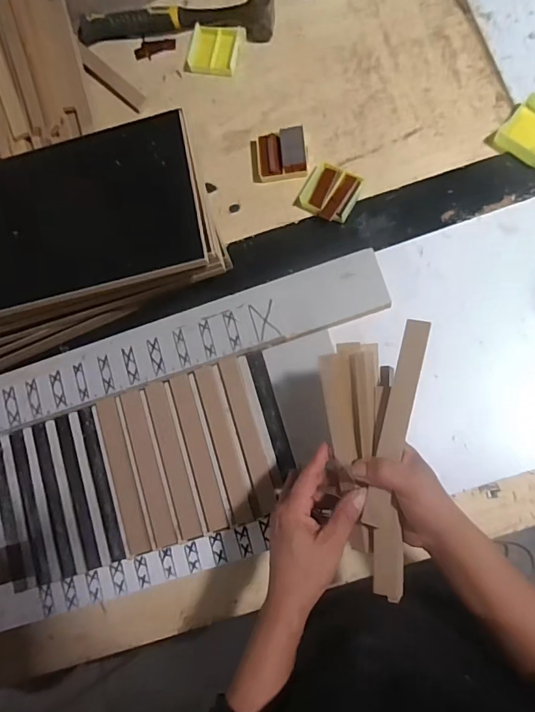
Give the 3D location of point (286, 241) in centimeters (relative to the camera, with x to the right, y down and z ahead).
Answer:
(2.7, -14.7, 58.1)

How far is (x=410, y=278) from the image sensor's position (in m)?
0.507

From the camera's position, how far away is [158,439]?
51.1 cm

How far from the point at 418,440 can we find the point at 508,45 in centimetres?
52.1

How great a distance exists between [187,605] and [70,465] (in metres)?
0.220

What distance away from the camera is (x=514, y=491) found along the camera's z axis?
17.90 inches

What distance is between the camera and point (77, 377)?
531 millimetres

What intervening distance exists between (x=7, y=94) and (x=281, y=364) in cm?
53.8

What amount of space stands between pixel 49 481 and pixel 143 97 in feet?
1.760

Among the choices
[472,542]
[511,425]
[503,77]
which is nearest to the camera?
[472,542]

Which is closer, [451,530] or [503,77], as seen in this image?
[451,530]

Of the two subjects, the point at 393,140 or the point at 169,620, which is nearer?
the point at 169,620

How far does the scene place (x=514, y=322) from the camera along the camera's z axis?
1.552ft

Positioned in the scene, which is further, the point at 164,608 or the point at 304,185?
the point at 304,185

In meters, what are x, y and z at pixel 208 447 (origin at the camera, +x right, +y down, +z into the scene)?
(-0.067, 0.109, 0.498)

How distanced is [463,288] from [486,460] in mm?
199

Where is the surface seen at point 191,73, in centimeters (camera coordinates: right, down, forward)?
(-10.2, -39.3, 66.1)

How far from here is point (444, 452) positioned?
0.464m

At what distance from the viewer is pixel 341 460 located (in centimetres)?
38.4

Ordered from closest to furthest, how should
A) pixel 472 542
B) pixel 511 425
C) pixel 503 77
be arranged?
pixel 472 542, pixel 511 425, pixel 503 77

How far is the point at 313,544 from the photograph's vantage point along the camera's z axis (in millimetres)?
338

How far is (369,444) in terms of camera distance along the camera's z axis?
14.69 inches

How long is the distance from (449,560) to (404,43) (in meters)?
0.643
